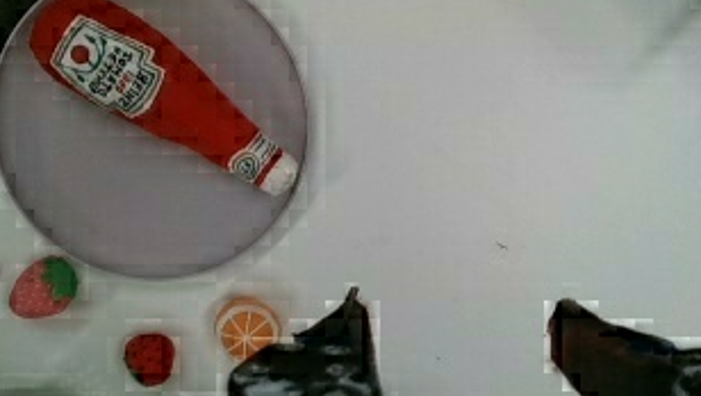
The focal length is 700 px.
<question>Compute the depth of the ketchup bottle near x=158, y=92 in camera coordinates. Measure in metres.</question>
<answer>roughly 0.513 m</answer>
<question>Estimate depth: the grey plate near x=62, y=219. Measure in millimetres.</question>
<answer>roughly 560 mm</answer>
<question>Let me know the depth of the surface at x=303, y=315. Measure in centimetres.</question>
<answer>roughly 58.2 cm</answer>
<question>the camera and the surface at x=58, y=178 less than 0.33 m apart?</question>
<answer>no</answer>
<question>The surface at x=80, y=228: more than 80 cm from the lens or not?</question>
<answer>no</answer>
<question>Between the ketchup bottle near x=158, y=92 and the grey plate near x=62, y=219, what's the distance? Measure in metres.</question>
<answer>roughly 0.140 m</answer>
